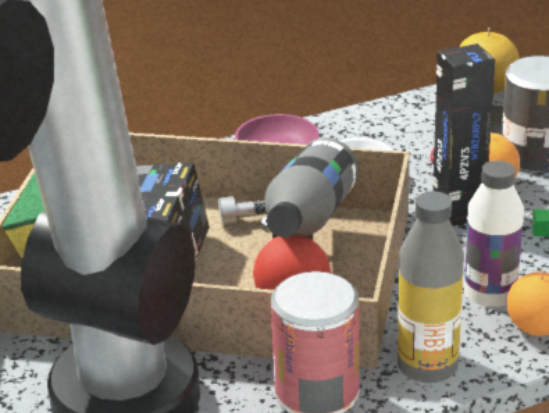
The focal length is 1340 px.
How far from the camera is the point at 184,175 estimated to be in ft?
4.373

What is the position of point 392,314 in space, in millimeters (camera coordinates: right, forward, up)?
(112, 1279, -103)

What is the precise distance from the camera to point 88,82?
951 mm

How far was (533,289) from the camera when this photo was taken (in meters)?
1.217

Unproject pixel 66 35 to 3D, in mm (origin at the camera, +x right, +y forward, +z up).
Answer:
(-143, 921, 117)

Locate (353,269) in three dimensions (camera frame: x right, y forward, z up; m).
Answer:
(0.079, 1.339, -0.062)

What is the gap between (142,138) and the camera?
1.436 m

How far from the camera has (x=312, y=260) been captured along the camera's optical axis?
1244 millimetres

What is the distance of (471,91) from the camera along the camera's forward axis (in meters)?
1.320

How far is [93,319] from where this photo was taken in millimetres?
1077

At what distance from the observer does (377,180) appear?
1.408 m

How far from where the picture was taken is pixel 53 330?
49.76 inches
